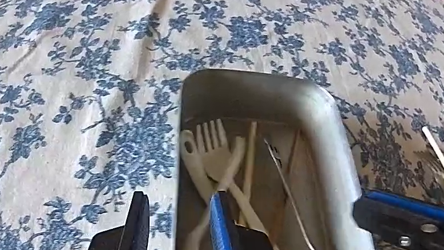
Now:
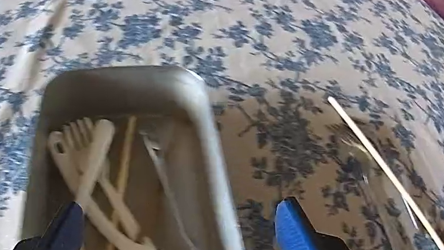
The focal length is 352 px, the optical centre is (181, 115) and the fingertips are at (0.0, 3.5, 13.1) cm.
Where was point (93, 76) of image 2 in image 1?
[226, 77]
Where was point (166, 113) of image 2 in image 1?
[285, 123]
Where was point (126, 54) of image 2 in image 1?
[236, 56]
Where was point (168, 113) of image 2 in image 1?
[286, 123]
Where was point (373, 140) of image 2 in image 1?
out of view
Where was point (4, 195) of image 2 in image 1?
[119, 189]
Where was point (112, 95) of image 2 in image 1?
[237, 98]
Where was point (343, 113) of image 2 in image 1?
[433, 142]
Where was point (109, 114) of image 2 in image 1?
[232, 116]
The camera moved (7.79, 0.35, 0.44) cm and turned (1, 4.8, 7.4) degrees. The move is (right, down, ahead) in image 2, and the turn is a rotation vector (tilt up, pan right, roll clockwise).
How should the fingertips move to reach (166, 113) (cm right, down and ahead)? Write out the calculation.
Same point in image 1: (285, 123)
Lens distortion: small
Without the rotation = (285, 123) rotated by (-1, -4.8, -7.4) degrees = (254, 118)
Parallax in x = 254 − 166 = 88 px
Pixels from centre = 254 − 181 = 73 px
Depth = (focal length × move right − pixels from centre × move ahead) ÷ parallax = (352 × 7.79 − 73 × 0.44) ÷ 88 = (2742.08 − 32.12) ÷ 88 = 2709.96 ÷ 88 = 30.8 cm
Right of the camera = (x − centre x) × depth ÷ focal length = (166 − 181) × 30.8 ÷ 352 = -1.3 cm
Down from the camera = (y − centre y) × depth ÷ focal length = (113 − 115) × 30.8 ÷ 352 = -0.2 cm
From the fingertips = (right, down, depth) − fingertips = (-1.3, -0.2, 30.8) − (0.0, 3.5, 13.1) = (-1.3, -3.7, 17.7) cm
Would the fingertips close on that exact spot? no
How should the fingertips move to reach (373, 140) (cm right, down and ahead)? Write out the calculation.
Same point in image 1: out of view, so can't triangulate
Depth by eye ≈ 30.7 cm
Right of the camera ≈ 18.8 cm
Down from the camera ≈ 2.4 cm
From the fingertips = (right, down, depth) − fingertips = (18.8, 2.4, 30.7) − (0.0, 3.5, 13.1) = (18.8, -1.1, 17.6) cm
Would the fingertips close on that exact spot? no
